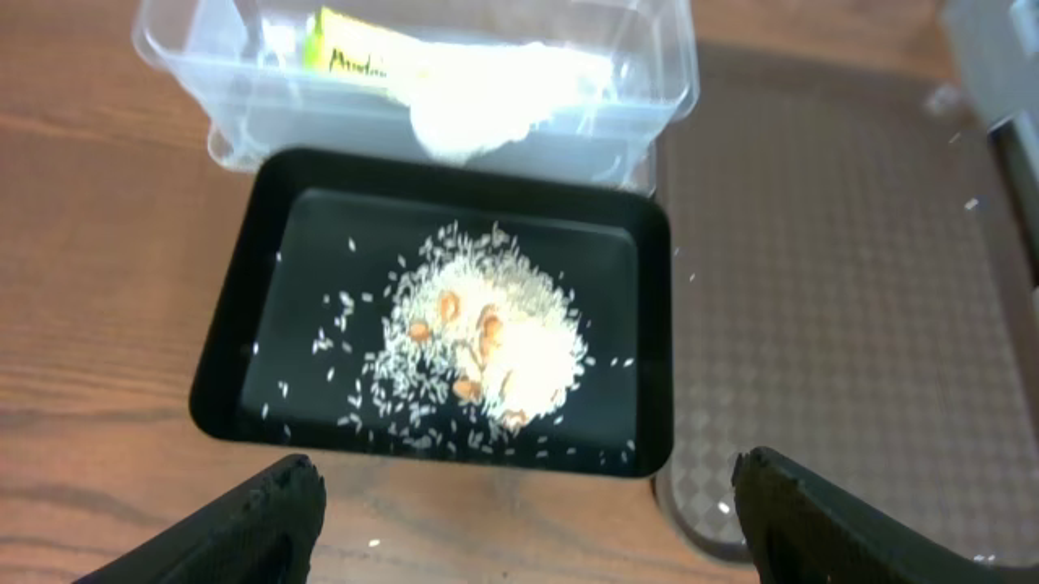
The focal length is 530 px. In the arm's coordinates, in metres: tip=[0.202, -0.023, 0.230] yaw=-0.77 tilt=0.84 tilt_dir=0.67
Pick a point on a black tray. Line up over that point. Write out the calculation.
Black tray: pixel (333, 200)
Where the gripper would land: (464, 491)
Offset right in the image ~ -0.100 m
Offset up in the image ~ 0.191 m
Image right, in the arm's axes = (cos(yaw), sin(yaw)) = (cos(-0.77), sin(-0.77)) = (0.718, -0.696)
Image up, in the arm's axes = (-sin(yaw), cos(yaw)) = (0.696, 0.718)
Move = offset right * image right + offset up * image up = -0.100 * (0.718, -0.696) + 0.191 * (0.696, 0.718) = (0.061, 0.207) m
Goal = tip + move = (0.202, -0.023) + (0.061, 0.207) = (0.263, 0.184) m
Length of the move = sqrt(0.061**2 + 0.207**2) = 0.216 m
Lined up before moving (within 0.02 m)? 0.216 >= 0.02, so no
